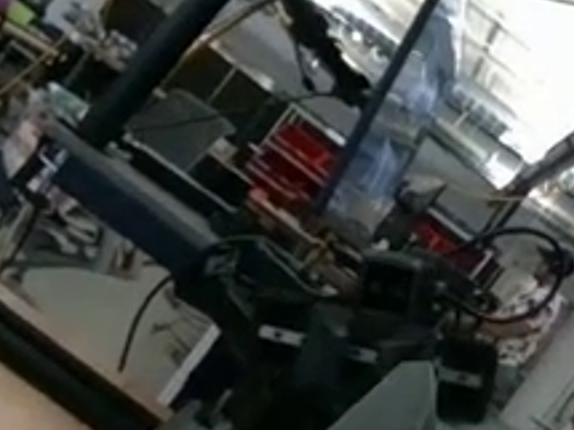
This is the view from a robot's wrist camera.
By what amount is the point at (30, 284) deeper than the point at (193, 12)?
7.2 ft
By what amount is the point at (65, 297) deeper than the point at (17, 359)?
8.7 ft
Depth estimate for the point at (545, 145), please.
16.3 ft
Find the real distance, not the image one, between the point at (30, 284) and the point at (543, 201).
10.2 ft
At what distance from the camera does the point at (100, 38) appear?
16.9 ft
How far apart, point to point, are the point at (193, 12) and the point at (100, 38)?
13.4 ft
